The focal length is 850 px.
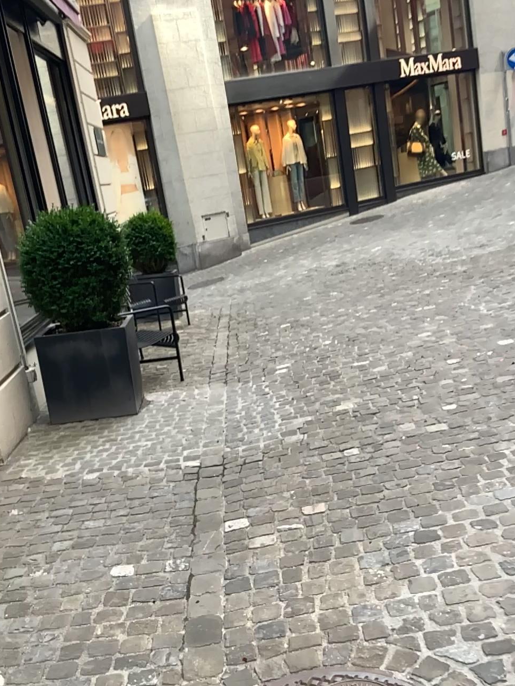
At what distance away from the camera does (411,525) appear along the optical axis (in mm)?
3074

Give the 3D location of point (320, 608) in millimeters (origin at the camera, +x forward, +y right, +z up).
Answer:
(2652, 199, -846)

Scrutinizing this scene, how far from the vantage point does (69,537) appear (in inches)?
139

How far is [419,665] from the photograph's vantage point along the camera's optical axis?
7.45ft

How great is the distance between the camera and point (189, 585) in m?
2.98

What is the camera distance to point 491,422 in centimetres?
394

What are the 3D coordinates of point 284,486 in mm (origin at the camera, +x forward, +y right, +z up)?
(3732, 119, -635)

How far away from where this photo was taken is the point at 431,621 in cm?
245

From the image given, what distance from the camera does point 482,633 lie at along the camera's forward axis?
7.69 feet

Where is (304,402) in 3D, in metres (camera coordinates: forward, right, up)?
(4.91, 0.27, -0.35)

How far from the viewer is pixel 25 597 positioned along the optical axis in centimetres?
304

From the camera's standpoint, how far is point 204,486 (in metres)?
3.92
